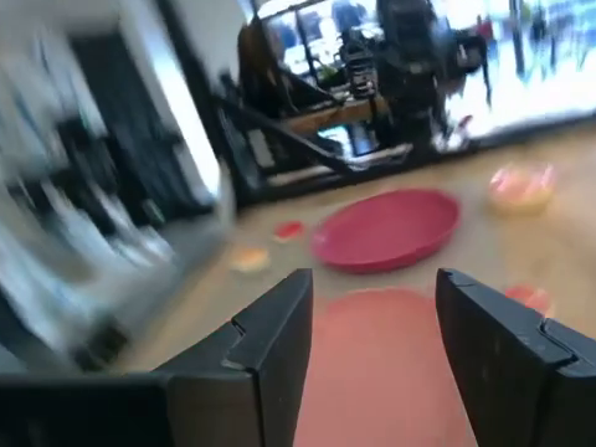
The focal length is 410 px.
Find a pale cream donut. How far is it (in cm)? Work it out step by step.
Position in the image: (522, 184)
Opposite edges: (489, 190), (552, 188)
Size in pixels = √((552 - 489)² + (190 - 188)²) = 63 px
True size ≈ 7.4 cm
Distance from the camera = focal length · true size / size in pixels = 410 · 7.4 / 63 = 48.2 cm
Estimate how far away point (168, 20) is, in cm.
66.4
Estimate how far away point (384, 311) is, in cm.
37.3
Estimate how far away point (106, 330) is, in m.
0.44
